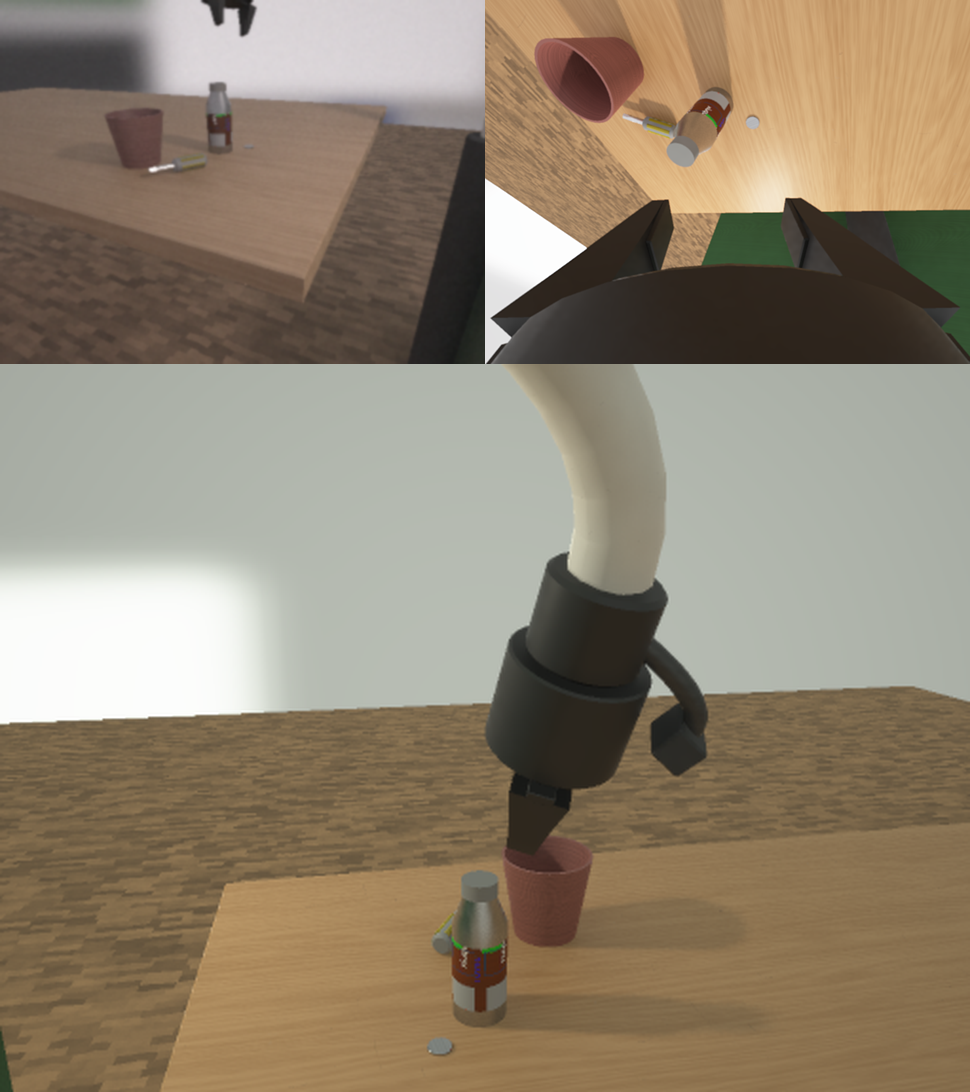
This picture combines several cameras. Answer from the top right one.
Please tell me whether the coin at (752,122) or the point at (878,89) is farther from the camera.
=> The coin at (752,122)
What's the depth to the point at (749,145)?
=> 12.6 in
What distance is there between the screwdriver at (655,126) and the bottle at (699,127)?
=> 5.6 in
how much behind the screwdriver at (655,126) is the point at (633,150)
=> 3.5 in
The cup at (583,80) and the bottle at (699,127): which of them is farther from the lens?
=> The cup
